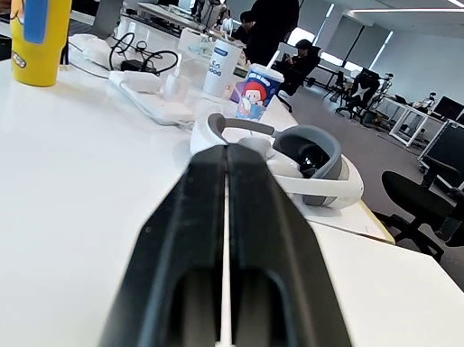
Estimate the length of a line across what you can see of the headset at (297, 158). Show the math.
True size ≈ 27.9 cm
Edge pixels: (205, 118), (363, 188)
Size in pixels = √((363 - 205)² + (188 - 118)²) = 173 px
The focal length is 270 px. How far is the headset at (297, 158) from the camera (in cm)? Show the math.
Depth = focal length · true size / size in pixels = 270 · 27.9 / 173 = 43.5 cm
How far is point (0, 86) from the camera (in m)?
0.445
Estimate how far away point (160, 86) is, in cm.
60.0
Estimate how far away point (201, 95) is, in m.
0.836
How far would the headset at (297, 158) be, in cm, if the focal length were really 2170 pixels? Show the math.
Depth = focal length · true size / size in pixels = 2170 · 27.9 / 173 = 350.0 cm
